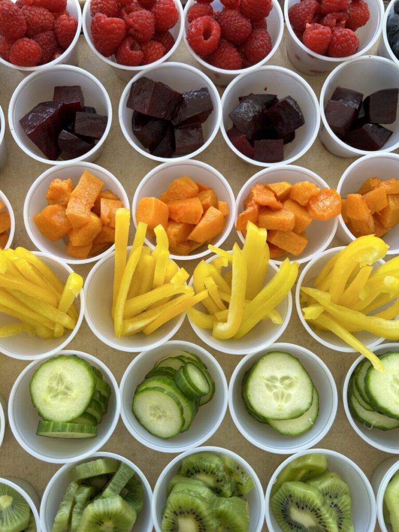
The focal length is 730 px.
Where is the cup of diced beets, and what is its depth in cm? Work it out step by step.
Location: (61, 116)
Edge pixels: (8, 112), (110, 118)
Apparent span = √((110 - 8)² + (118 - 112)²) = 102 px
Real span ≈ 7.3 cm
Distance from the camera = focal length × real span / apparent span = 730 × 7.3 / 102 = 52.2 cm
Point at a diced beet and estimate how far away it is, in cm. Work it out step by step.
Location: (44, 127)
Edge pixels: (42, 102), (47, 158)
Apparent span = √((47 - 42)² + (158 - 102)²) = 56 px
Real span ≈ 3.9 cm
Distance from the camera = focal length × real span / apparent span = 730 × 3.9 / 56 = 50.8 cm
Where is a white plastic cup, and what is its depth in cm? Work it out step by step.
Location: (57, 445)
Edge pixels: (9, 423), (119, 413)
Apparent span = √((119 - 9)² + (423 - 413)²) = 110 px
Real span ≈ 7.3 cm
Distance from the camera = focal length × real span / apparent span = 730 × 7.3 / 110 = 48.4 cm
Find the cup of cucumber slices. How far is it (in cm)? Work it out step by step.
Location: (64, 406)
Edge pixels: (21, 446), (107, 368)
Apparent span = √((107 - 21)² + (446 - 368)²) = 116 px
Real span ≈ 7.6 cm
Distance from the camera = focal length × real span / apparent span = 730 × 7.6 / 116 = 47.8 cm
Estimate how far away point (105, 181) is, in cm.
51.3
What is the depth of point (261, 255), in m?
0.474
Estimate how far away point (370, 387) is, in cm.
47.9
